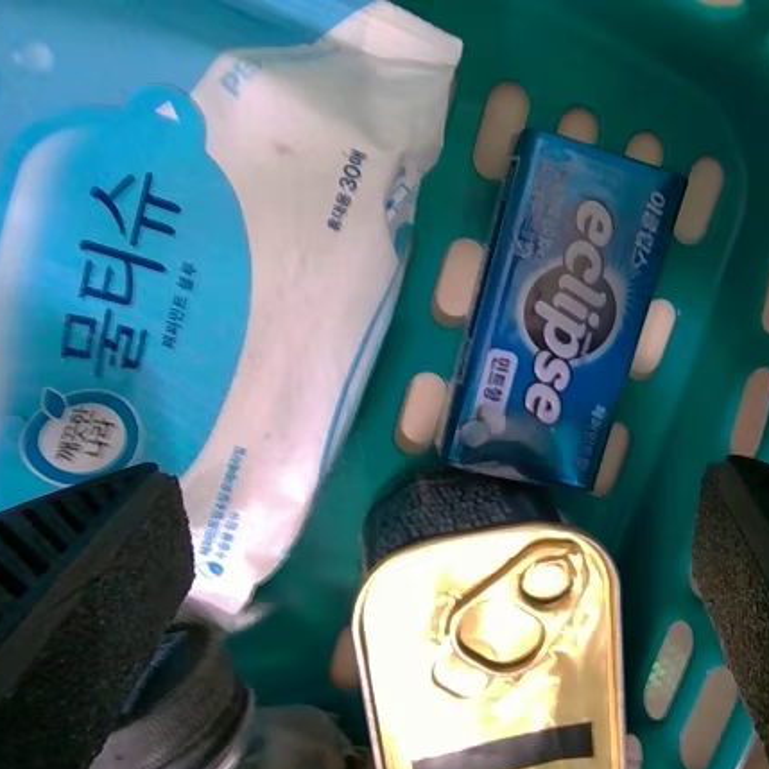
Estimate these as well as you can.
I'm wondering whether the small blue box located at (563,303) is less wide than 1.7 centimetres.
no
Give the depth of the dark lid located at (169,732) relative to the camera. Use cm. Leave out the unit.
14
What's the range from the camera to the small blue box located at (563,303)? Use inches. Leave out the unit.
6
